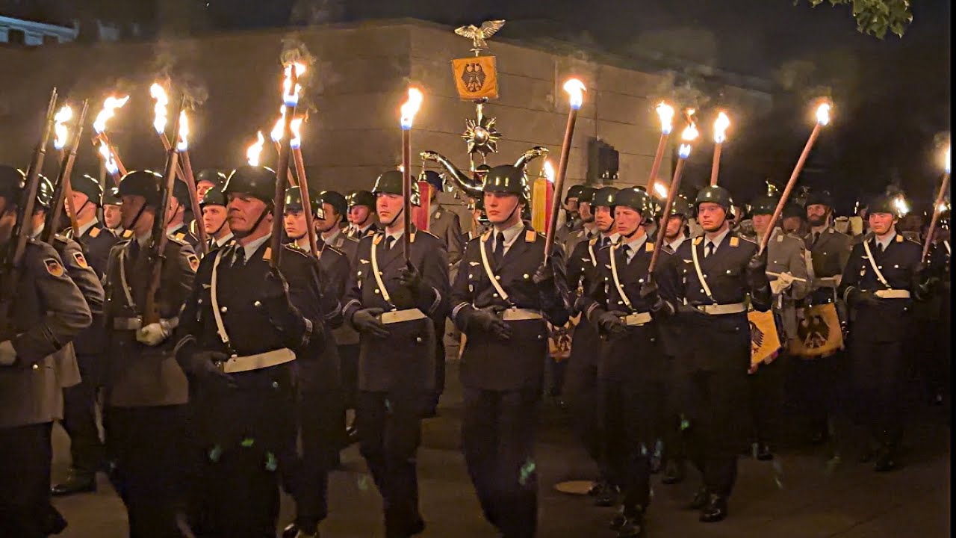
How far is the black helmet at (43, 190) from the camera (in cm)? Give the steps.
Opposite edges: (46, 177), (42, 209)
Physical size ~ 17.6 cm
Size in pixels = sqrt((46 - 42)**2 + (209 - 177)**2) = 32 px
Focal length ~ 1230 px
Distance from the camera = focal length * physical size / size in pixels = 1230 * 17.6 / 32 = 676.5 cm
